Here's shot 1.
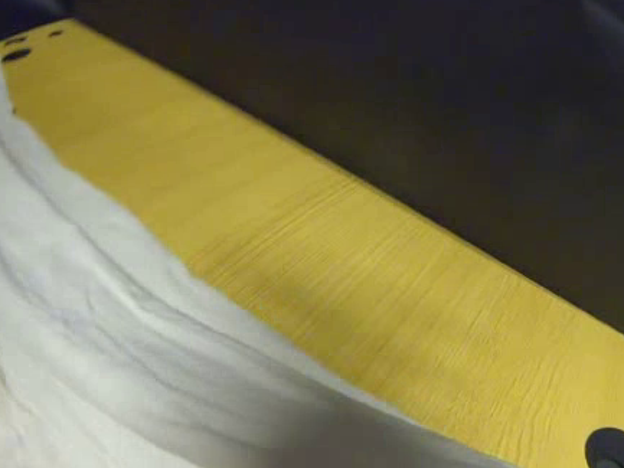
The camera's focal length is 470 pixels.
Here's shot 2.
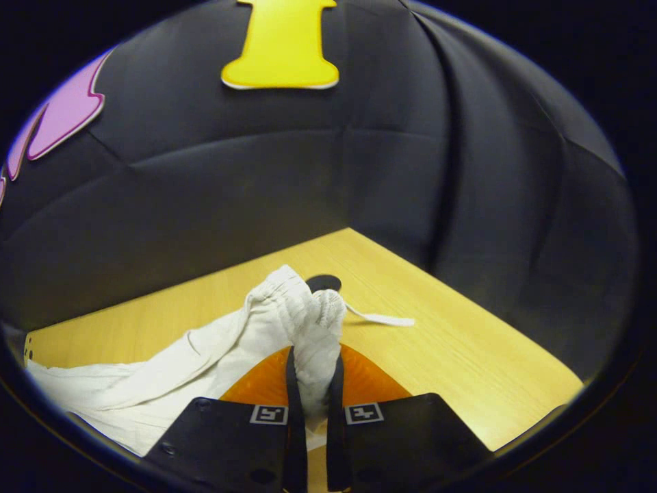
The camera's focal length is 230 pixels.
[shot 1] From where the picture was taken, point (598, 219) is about 305mm away.
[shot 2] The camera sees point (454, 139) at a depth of 454mm.
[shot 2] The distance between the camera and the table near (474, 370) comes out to 161mm.
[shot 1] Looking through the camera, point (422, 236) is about 386mm away.
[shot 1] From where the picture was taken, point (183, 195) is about 358mm away.
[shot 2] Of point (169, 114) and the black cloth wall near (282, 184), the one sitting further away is the black cloth wall near (282, 184).
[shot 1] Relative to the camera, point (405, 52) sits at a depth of 331mm.
